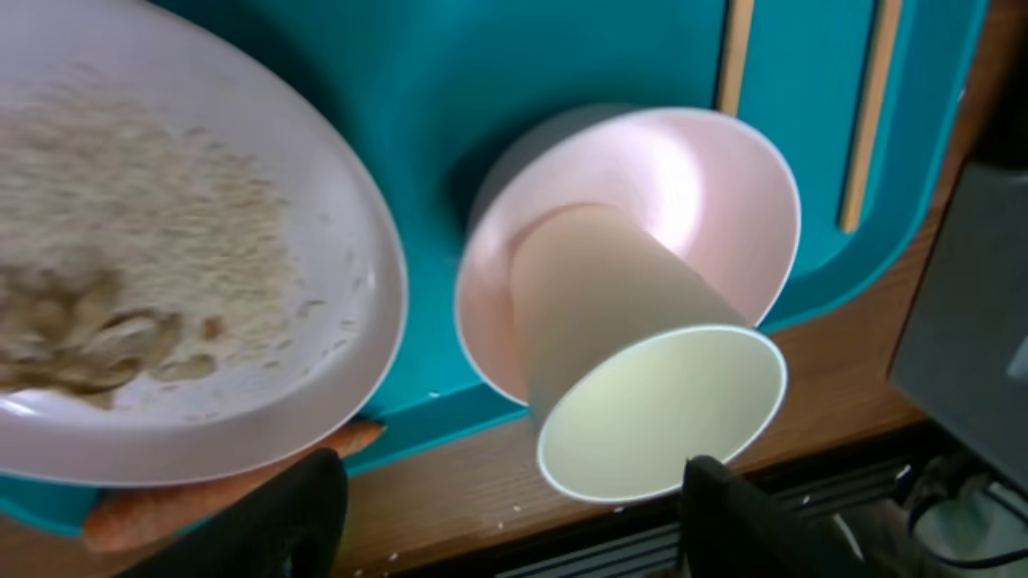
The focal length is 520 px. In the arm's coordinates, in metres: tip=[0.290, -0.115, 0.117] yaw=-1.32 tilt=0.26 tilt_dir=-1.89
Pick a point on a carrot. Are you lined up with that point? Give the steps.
Carrot: pixel (137, 516)
Spot straight below the gripper: (458, 262)
Offset right in the picture: about -0.144 m
Offset up in the picture: about -0.125 m
Picture right, in the arm's axes = (cos(yaw), sin(yaw)) = (cos(-1.32), sin(-1.32)) = (0.248, -0.969)
Picture up, in the arm's axes = (-sin(yaw), cos(yaw)) = (0.969, 0.248)
Move = offset right * picture right + offset up * picture up = -0.144 * (0.248, -0.969) + (-0.125) * (0.969, 0.248) = (-0.157, 0.109) m
Goal = tip + move = (0.290, -0.115) + (-0.157, 0.109) = (0.133, -0.006) m
Distance to move = sqrt((-0.157)^2 + 0.109^2) = 0.191 m
Lined up (within 0.02 m)? 0.191 >= 0.02, so no
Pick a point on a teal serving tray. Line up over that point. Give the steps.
Teal serving tray: pixel (434, 77)
Spot straight below the gripper: (458, 262)
Offset right in the picture: about -0.001 m
Offset up in the picture: about 0.045 m
Picture right, in the arm's axes = (cos(yaw), sin(yaw)) = (cos(-1.32), sin(-1.32)) = (0.248, -0.969)
Picture up, in the arm's axes = (-sin(yaw), cos(yaw)) = (0.969, 0.248)
Move = offset right * picture right + offset up * picture up = -0.001 * (0.248, -0.969) + 0.045 * (0.969, 0.248) = (0.043, 0.012) m
Goal = tip + move = (0.290, -0.115) + (0.043, 0.012) = (0.333, -0.103) m
Distance to move = sqrt(0.043^2 + 0.012^2) = 0.045 m
Lined up before moving (within 0.02 m)? 0.045 >= 0.02, so no
